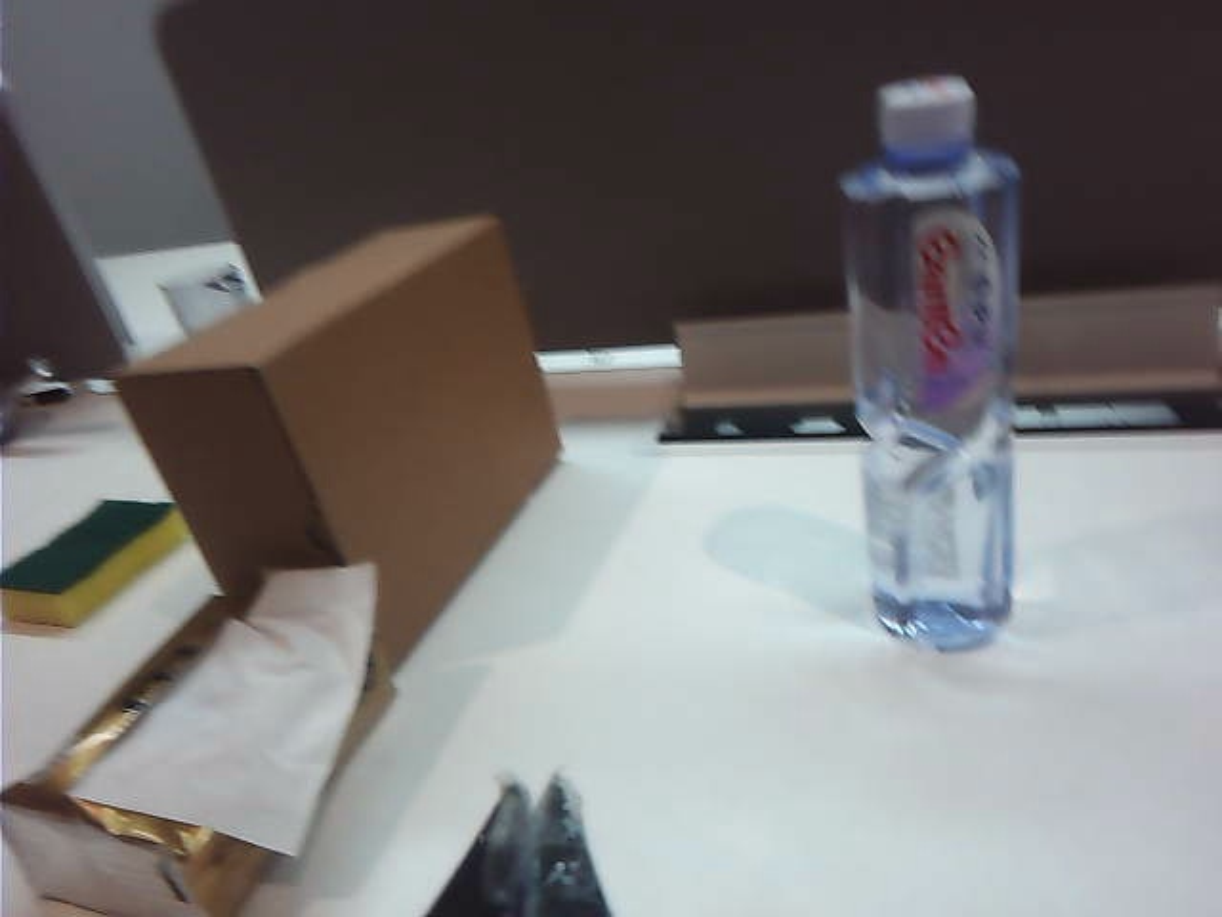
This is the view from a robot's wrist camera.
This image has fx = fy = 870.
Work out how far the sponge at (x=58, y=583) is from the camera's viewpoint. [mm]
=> The sponge at (x=58, y=583) sits about 551 mm away.
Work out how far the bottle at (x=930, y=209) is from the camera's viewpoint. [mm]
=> The bottle at (x=930, y=209) sits about 307 mm away.
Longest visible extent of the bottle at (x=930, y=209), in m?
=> 0.241 m, roughly.
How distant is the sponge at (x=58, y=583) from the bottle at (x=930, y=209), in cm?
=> 55.1 cm
